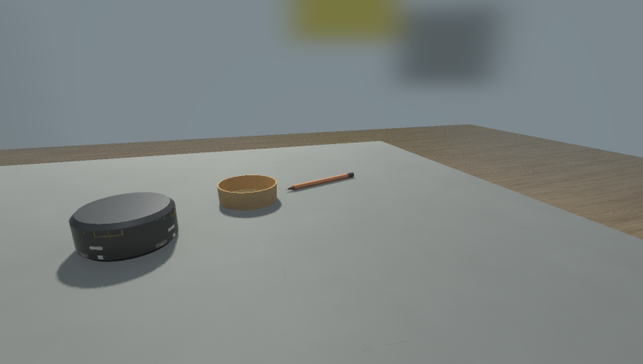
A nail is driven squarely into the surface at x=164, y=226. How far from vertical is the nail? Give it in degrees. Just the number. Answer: 90
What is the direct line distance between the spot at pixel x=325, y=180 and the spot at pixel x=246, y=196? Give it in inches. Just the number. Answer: 5
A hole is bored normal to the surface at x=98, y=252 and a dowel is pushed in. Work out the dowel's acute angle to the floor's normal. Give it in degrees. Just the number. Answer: 90
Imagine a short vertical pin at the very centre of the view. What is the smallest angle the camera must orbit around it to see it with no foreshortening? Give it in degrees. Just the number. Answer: 18
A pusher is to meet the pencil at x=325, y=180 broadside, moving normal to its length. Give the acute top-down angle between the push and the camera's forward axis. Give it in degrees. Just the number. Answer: 36
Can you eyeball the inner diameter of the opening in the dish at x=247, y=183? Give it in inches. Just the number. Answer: 3
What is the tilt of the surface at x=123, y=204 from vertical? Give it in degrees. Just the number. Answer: 90
